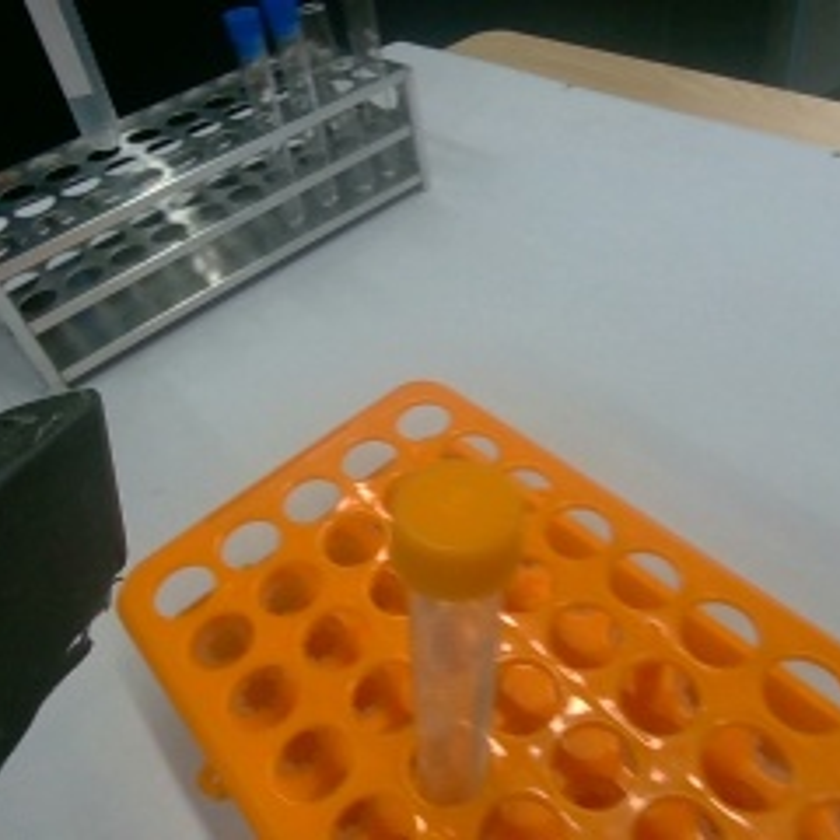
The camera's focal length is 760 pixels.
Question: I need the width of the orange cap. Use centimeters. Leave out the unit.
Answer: 2

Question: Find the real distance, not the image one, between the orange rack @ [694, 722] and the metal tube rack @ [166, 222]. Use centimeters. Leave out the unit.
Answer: 34

